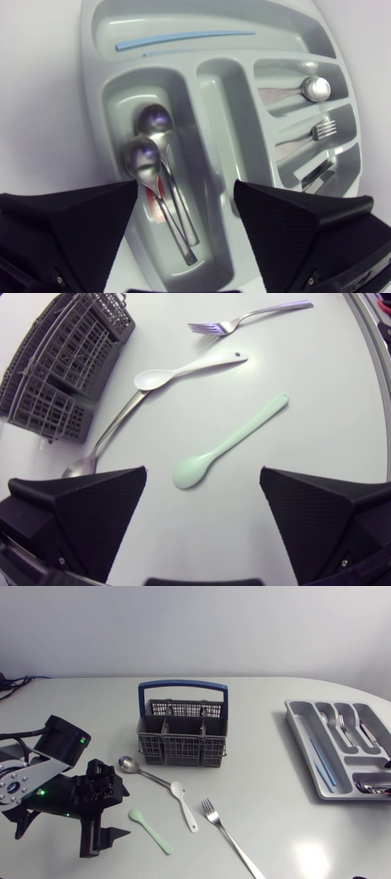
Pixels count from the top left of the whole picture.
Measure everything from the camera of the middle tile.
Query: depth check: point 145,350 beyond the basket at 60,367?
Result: Yes.
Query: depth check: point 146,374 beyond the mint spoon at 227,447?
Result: Yes.
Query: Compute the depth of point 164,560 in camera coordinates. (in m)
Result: 0.160 meters or so.
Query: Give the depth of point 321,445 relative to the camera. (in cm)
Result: 14.8 centimeters, roughly.
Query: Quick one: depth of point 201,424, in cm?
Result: Depth: 18.2 centimeters.
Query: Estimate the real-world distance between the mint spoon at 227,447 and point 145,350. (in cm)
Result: Best guess: 17.4 centimeters.
